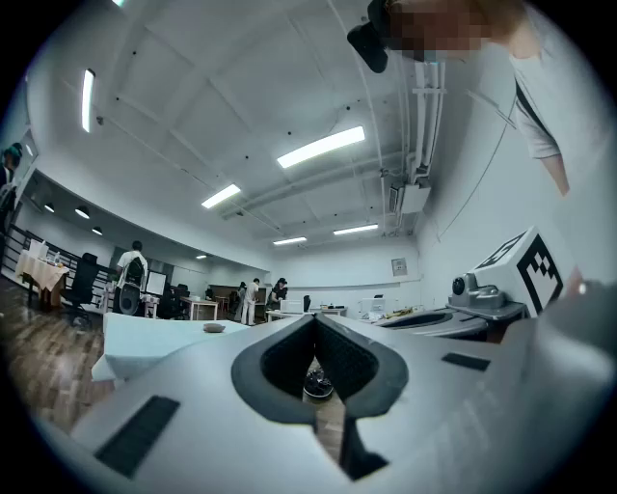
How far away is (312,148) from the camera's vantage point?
1.646 m

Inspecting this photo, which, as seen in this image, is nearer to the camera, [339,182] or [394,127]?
[394,127]

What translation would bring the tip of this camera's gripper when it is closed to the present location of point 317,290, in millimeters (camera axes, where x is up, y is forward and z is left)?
(-1661, 5086, -254)

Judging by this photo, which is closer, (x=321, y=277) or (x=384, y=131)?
(x=384, y=131)

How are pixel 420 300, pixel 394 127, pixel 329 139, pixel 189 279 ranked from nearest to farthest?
pixel 329 139 < pixel 394 127 < pixel 420 300 < pixel 189 279

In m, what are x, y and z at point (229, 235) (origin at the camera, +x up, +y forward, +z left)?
(0.282, 4.556, 2.720)

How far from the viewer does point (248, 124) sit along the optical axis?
1.923 meters

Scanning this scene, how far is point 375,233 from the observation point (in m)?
4.675

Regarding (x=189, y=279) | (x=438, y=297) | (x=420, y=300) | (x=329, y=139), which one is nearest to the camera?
(x=329, y=139)

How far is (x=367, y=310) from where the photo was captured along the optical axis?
2302 millimetres

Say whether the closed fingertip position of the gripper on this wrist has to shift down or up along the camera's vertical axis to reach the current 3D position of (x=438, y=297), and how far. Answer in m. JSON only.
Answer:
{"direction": "down", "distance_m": 1.174}

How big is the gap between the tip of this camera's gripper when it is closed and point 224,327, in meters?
1.270

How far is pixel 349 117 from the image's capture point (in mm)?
1812

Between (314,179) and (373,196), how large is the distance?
1535 millimetres

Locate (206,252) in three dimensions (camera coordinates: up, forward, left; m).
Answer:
(-0.237, 3.739, 3.029)

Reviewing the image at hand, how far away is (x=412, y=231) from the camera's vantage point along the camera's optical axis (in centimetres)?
426.5

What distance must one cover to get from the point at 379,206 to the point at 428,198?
1.290 metres

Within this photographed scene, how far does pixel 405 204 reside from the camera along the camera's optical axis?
261.9cm

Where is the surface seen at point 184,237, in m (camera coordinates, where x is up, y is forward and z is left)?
(0.170, 3.174, 3.347)

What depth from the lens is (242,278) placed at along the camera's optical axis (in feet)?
19.491

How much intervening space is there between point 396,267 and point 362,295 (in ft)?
4.782

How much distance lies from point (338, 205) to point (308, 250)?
8.118 ft

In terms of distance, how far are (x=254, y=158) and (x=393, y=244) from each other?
4.722m

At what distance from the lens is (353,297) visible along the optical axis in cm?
462.7

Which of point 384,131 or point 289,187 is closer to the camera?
point 384,131

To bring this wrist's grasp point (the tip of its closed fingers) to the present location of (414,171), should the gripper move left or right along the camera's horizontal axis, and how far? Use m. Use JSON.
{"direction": "right", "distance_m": 1.608}

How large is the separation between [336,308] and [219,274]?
5.355 meters
